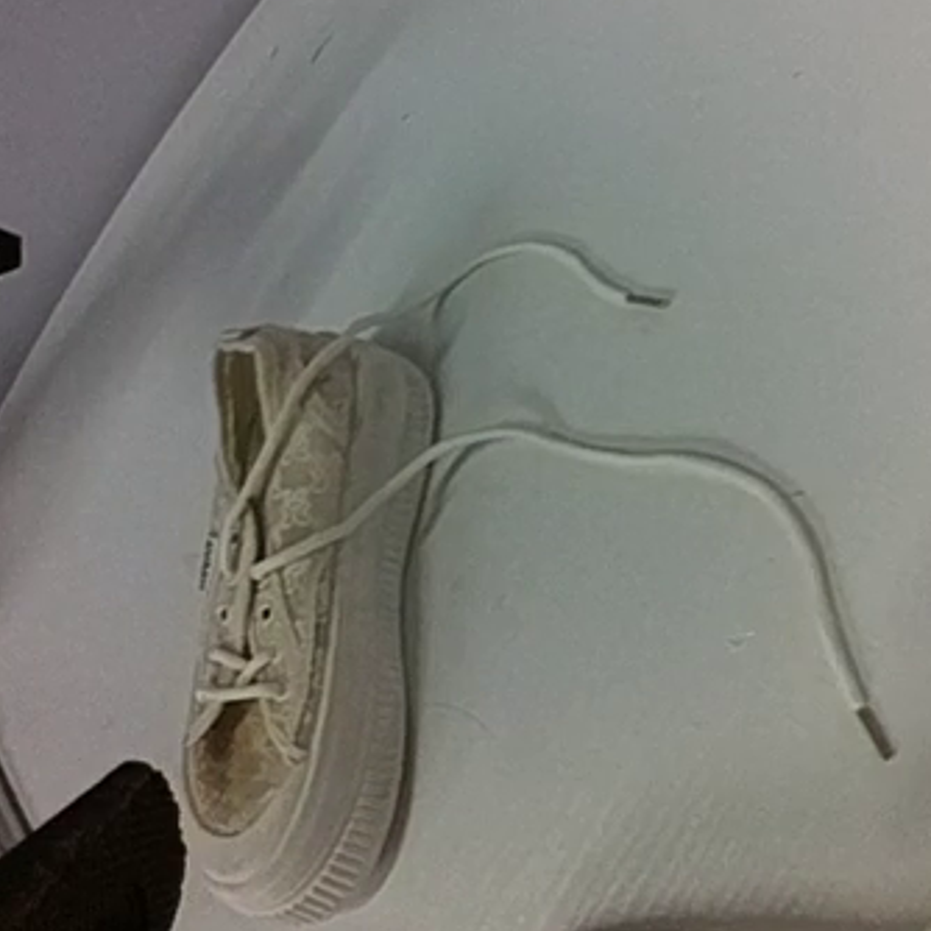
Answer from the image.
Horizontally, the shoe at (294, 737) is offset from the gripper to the left.
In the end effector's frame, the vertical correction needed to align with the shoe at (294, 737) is 18cm down.
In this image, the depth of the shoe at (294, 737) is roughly 32cm.
